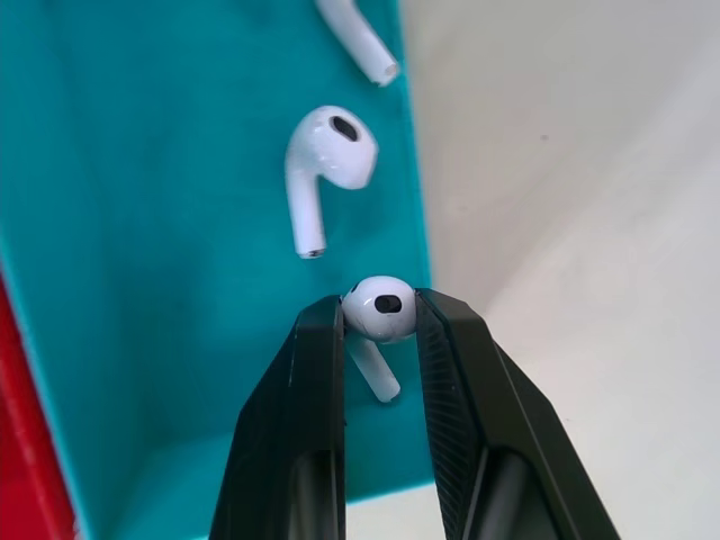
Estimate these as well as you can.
> Given 8 cm, is the spot at column 249, row 263 nearer the camera than that? Reply YES or NO.
NO.
> Distance of the spot at column 249, row 263 relative to the spot at column 392, row 213? Measure in cm. Roughly is fine. Number only.
4
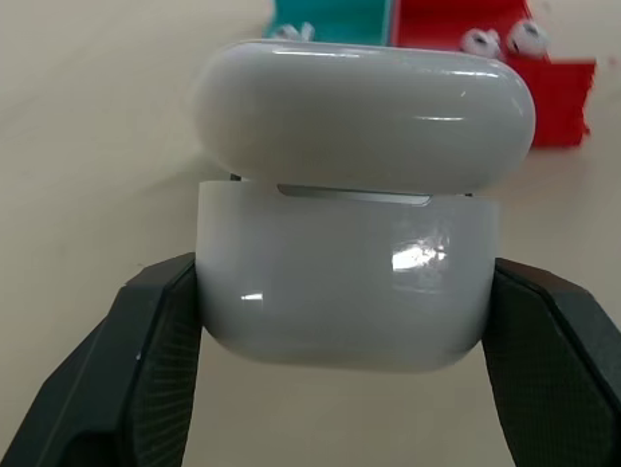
> Given 5.9 cm, is the spot at column 287, row 220 nearer the camera than that? Reply YES or NO.
NO.
> Distance of the spot at column 287, row 220 relative to the spot at column 467, row 220? Measure in cm. Roughly is fine. Number only.
3
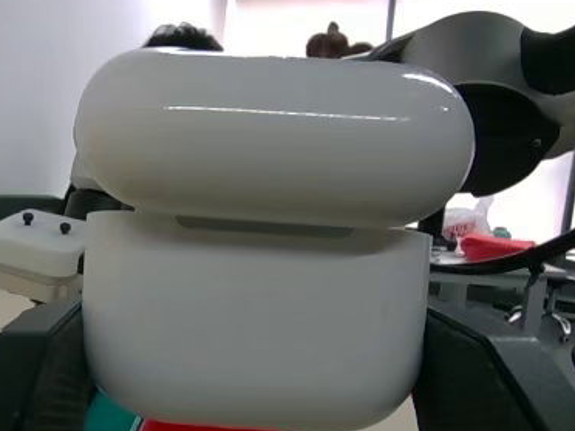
> Given 3 cm, is the spot at column 221, row 142 nearer the camera than that? Reply YES or NO.
NO.
> Distance of the spot at column 221, row 142 relative to the spot at column 207, row 377? Measure in cm. Roughly is fine. Number only.
3
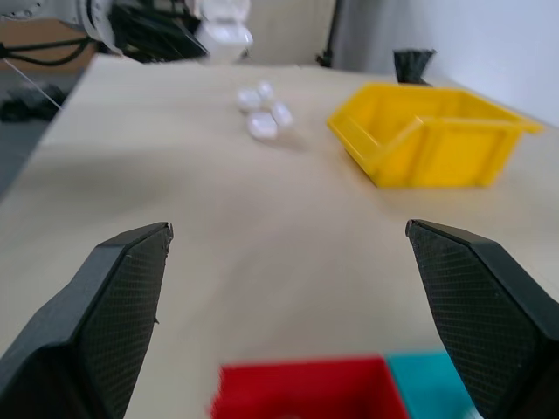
> Given 16 cm, is the spot at column 493, row 312 nearer the camera than that? Reply YES or NO.
YES.
> Distance of the spot at column 279, row 395 relative to the spot at column 352, row 134? Measure in cm. Roughly is fine. Number only.
30
